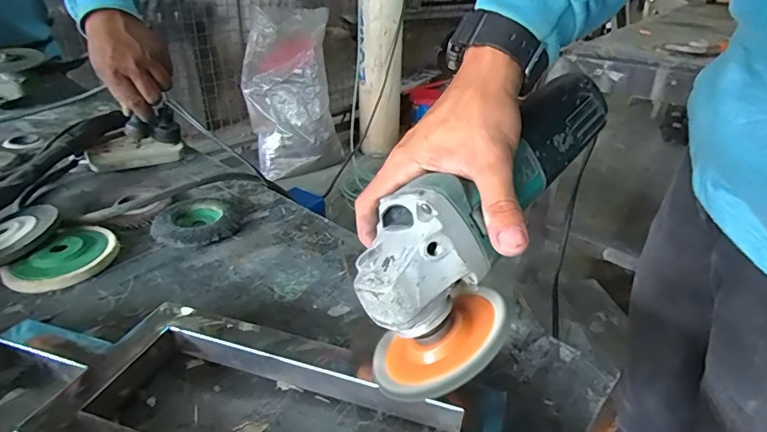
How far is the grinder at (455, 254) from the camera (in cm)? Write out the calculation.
Endpoints: (559, 76), (407, 400)
Actual size ≈ 24.5 cm
Size in pixels = √((559 - 407)² + (400 - 76)²) = 358 px
Focal length ≈ 460 px
Depth = focal length · actual size / size in pixels = 460 · 24.5 / 358 = 31.5 cm
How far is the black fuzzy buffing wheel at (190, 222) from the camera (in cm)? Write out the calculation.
Endpoints: (150, 227), (243, 218)
Actual size ≈ 10.5 cm
Size in pixels = √((243 - 150)² + (227 - 218)²) = 93 px
Depth = focal length · actual size / size in pixels = 460 · 10.5 / 93 = 51.9 cm
